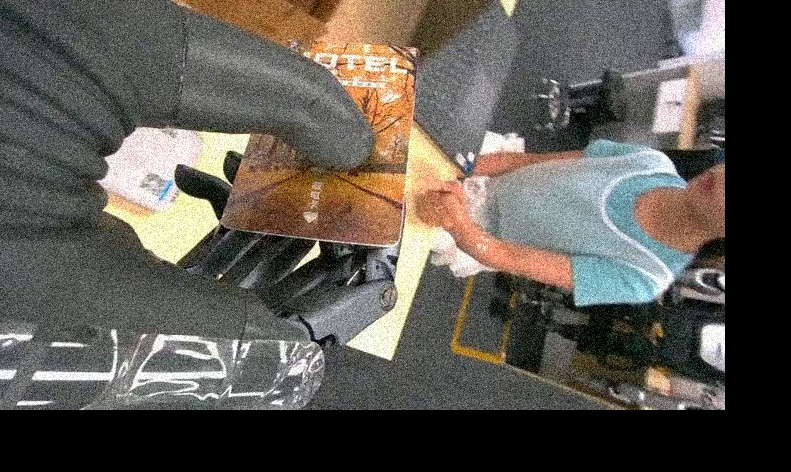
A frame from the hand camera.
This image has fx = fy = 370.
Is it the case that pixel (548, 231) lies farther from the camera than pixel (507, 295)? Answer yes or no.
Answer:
no
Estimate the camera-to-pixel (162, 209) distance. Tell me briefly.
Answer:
Estimated at 0.35m.
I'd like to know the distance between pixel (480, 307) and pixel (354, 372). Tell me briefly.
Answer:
About 0.93m.
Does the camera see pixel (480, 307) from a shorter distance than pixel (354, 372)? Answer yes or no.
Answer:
no
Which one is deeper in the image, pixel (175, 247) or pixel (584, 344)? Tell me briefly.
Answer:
It would be pixel (584, 344).
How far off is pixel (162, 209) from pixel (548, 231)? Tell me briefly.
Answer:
About 0.80m, straight-line.
